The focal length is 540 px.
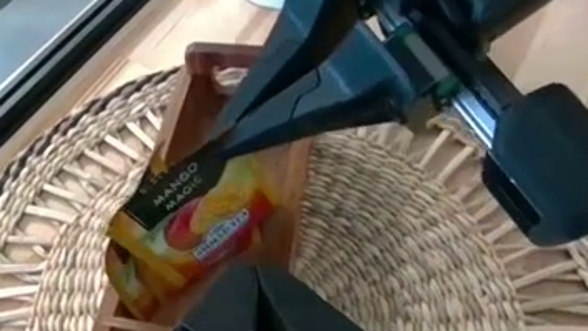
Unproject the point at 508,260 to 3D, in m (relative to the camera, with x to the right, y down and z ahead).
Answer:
(0.108, 0.049, 0.292)

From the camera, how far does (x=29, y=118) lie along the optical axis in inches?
13.72

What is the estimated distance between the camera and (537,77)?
14.83 inches

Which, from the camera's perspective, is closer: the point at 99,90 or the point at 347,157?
the point at 347,157

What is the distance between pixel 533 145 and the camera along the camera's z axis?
5.97 inches

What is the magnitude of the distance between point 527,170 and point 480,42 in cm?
4.7

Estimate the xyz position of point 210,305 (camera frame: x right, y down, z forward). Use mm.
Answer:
(-13, 21, 81)

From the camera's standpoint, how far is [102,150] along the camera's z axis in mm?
336

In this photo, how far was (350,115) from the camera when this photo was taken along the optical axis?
0.643 feet

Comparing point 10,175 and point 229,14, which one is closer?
point 10,175

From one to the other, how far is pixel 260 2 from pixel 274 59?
0.790 ft

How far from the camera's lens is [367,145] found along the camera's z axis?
33.7 cm

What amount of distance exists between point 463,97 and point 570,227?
52mm

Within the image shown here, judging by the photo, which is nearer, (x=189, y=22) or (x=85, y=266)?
(x=85, y=266)

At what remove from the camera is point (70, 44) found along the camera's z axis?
378 mm

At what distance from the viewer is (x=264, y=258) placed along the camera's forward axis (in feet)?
0.806

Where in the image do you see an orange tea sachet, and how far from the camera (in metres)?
[195,213], 0.219 metres
